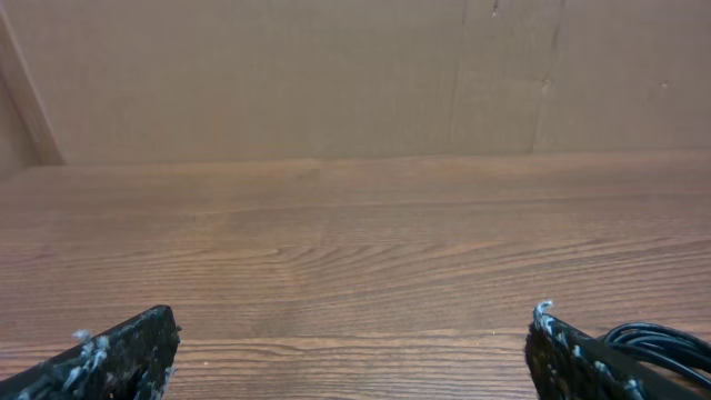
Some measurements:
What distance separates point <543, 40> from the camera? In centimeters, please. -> about 54.4 cm
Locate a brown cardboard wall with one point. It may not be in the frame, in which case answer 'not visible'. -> <332, 77>
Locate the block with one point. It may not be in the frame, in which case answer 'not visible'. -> not visible
